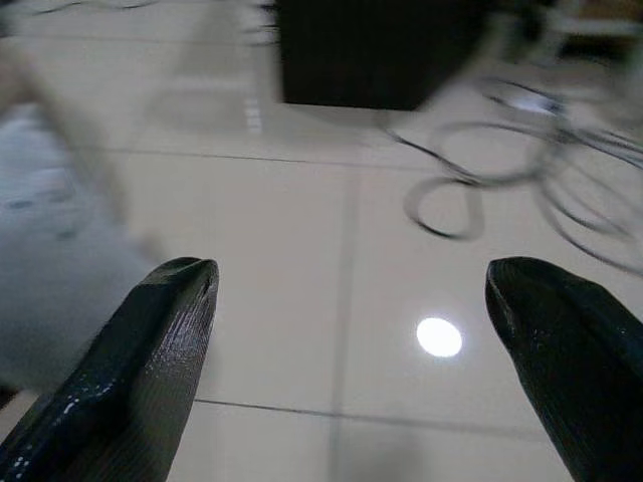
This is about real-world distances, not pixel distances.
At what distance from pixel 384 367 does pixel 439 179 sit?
43.9 centimetres

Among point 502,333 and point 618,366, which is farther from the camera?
point 502,333

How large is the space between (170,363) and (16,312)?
42.2cm

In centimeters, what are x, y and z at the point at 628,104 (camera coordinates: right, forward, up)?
(76.5, 101.6, 32.8)

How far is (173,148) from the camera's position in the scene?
962 mm

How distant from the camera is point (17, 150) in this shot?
423 mm

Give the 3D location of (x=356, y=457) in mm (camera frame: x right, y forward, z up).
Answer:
(49, 575, -312)

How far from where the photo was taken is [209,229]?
0.824 meters

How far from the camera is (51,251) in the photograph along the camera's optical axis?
0.424 meters

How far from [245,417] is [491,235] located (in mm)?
557

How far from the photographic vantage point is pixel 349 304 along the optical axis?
723 millimetres

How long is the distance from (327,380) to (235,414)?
5.77 inches

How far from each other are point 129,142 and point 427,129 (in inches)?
28.32

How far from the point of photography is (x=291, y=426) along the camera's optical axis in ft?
1.974

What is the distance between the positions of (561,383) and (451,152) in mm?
929

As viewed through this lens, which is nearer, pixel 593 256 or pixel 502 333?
pixel 502 333

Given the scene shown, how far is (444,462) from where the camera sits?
0.566 meters

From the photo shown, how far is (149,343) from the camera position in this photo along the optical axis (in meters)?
0.064

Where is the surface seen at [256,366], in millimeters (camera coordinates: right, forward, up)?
(-103, 656, -208)

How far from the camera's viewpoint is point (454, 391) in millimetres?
624

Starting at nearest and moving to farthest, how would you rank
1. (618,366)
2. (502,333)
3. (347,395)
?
(618,366)
(502,333)
(347,395)

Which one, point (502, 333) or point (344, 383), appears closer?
point (502, 333)

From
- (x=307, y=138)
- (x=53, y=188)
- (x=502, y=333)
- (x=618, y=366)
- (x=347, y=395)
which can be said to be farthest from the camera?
(x=307, y=138)
